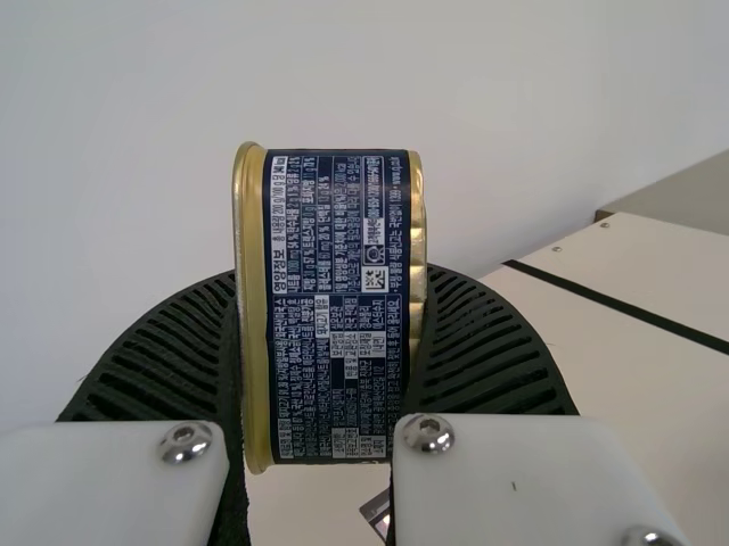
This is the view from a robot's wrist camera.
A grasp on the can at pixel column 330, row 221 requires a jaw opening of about 4.5 cm.
